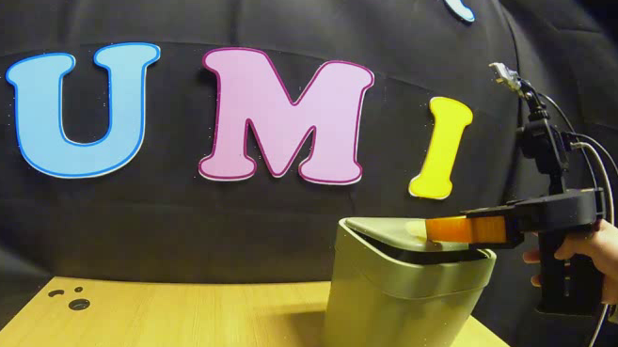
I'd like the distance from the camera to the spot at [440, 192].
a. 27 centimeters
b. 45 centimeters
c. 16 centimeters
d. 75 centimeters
d.
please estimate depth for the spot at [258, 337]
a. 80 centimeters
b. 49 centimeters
b.
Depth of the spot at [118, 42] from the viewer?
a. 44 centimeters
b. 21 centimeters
a.
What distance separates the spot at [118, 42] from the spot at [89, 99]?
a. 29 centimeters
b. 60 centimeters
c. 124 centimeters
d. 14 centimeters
d.
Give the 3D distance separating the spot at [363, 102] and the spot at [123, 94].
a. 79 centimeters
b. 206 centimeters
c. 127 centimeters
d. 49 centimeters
d.
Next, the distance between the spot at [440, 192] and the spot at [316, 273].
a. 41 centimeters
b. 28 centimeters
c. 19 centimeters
a.
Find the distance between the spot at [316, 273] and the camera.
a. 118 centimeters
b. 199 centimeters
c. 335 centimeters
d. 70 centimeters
d.
